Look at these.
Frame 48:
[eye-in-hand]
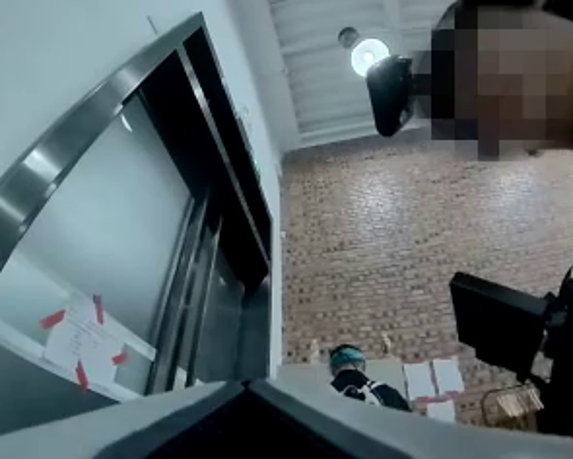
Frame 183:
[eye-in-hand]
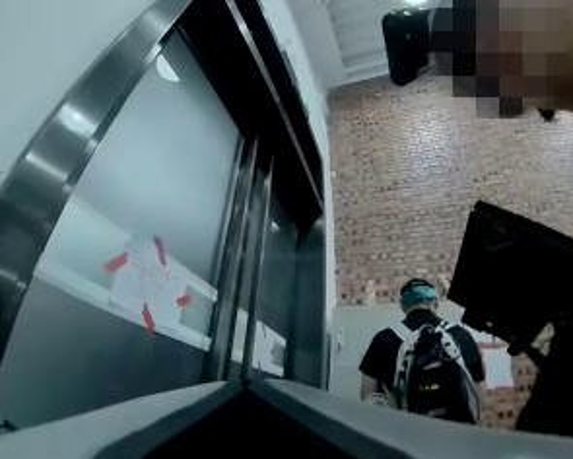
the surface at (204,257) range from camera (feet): 4
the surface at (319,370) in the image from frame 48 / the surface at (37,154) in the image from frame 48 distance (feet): 7
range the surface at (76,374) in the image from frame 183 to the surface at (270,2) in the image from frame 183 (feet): 11
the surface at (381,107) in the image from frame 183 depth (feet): 13
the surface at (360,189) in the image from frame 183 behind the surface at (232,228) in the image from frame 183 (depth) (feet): 6
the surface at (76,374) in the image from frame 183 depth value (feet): 2
